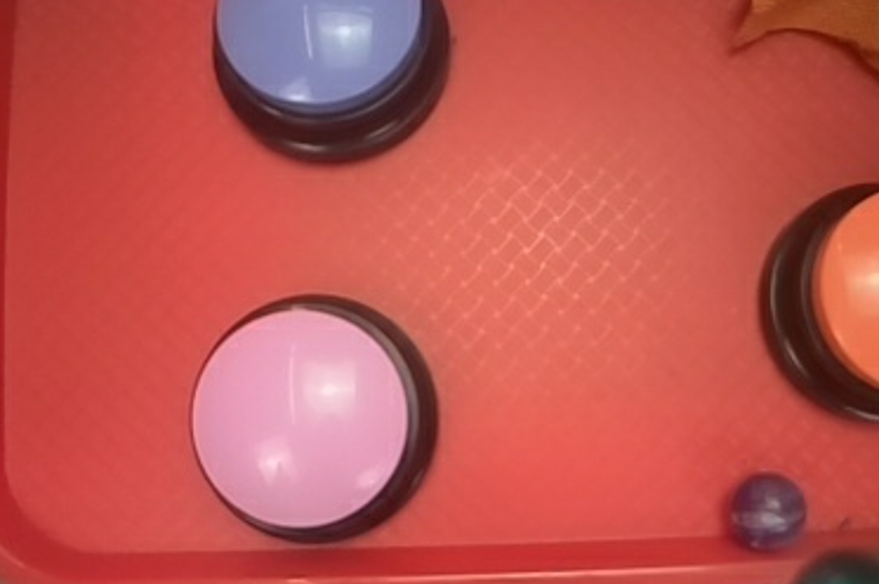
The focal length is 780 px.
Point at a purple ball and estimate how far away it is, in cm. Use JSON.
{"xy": [767, 512], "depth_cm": 25.4}
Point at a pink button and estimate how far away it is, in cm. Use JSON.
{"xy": [302, 420], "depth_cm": 23.0}
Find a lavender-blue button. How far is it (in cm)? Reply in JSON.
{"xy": [328, 29], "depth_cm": 24.9}
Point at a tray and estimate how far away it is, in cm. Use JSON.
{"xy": [67, 531], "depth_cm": 27.2}
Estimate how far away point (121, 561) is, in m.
0.268
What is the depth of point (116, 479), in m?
0.273
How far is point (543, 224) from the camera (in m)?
0.283
